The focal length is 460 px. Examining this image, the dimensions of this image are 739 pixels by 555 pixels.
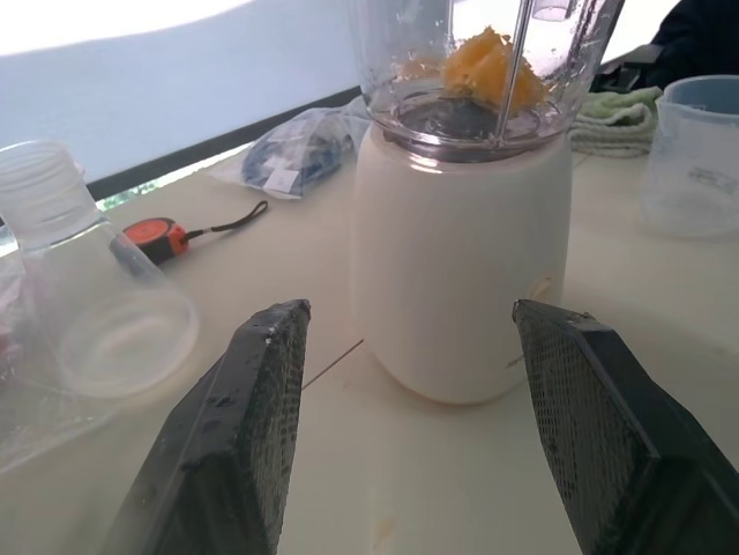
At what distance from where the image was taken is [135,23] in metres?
0.625

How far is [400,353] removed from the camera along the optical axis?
281 millimetres

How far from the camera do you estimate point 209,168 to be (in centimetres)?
59.4

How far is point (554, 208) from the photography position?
0.230 metres

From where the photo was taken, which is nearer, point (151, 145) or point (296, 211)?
point (296, 211)

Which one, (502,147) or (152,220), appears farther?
(152,220)

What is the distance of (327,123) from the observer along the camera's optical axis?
0.580 metres

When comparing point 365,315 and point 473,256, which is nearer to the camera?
point 473,256

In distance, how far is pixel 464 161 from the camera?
0.216m

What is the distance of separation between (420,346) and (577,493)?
0.640ft

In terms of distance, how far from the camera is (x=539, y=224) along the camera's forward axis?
0.750 ft

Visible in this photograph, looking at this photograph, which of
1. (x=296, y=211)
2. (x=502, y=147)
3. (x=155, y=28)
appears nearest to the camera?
(x=502, y=147)

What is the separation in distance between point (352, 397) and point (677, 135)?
1.089 feet

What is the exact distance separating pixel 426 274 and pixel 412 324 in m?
0.035

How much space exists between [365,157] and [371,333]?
0.112 meters

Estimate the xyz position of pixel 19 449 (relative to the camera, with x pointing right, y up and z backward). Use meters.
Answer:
(-0.214, -0.108, -0.280)

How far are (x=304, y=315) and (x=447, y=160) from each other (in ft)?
0.474

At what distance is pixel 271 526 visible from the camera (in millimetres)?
68

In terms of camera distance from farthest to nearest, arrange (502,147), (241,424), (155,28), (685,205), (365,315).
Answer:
(155,28) > (685,205) > (365,315) > (502,147) > (241,424)

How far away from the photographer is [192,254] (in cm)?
44.8

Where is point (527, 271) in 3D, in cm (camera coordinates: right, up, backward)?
(8.6, 0.3, -23.8)

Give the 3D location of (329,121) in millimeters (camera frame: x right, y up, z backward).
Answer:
(-44, 198, -582)

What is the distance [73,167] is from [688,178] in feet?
1.521
